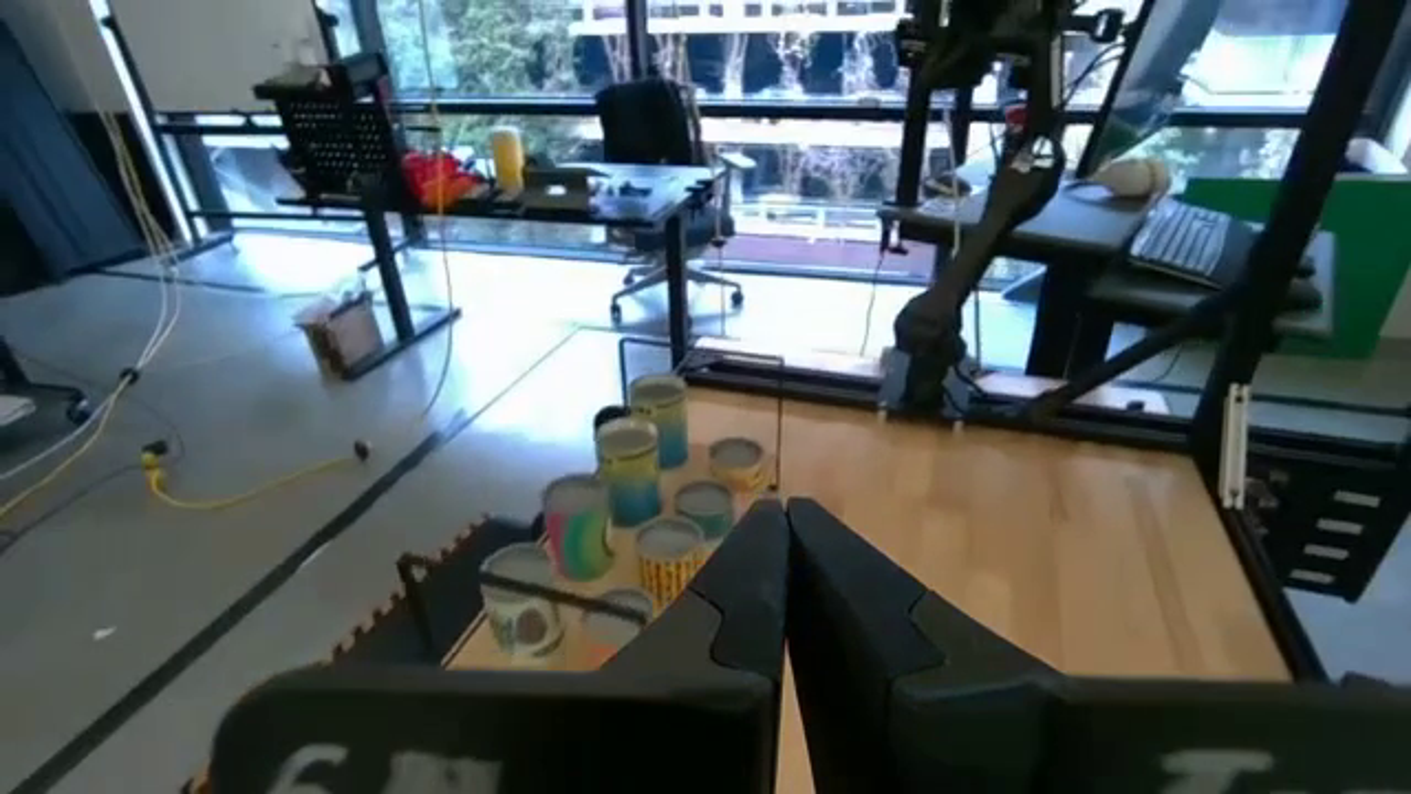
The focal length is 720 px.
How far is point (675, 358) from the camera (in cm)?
306.7
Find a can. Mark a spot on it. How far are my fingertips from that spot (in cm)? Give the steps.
Where the fingertips would meet: pixel (778, 528), depth ≈ 11.0 cm
Can: pixel (576, 495), depth ≈ 69.7 cm
Forward = object depth - fingertip depth = 69.7 - 11.0 = 58.7 cm
Right of the fingertips ≈ -14.2 cm
Down from the fingertips ≈ 7.0 cm
Straight-line distance = √(forward² + right² + down²) = √(58.7² + (-14.2)² + 7.0²) = 60.8 cm
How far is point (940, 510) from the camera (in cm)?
85.7
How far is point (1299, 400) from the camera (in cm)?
275.6
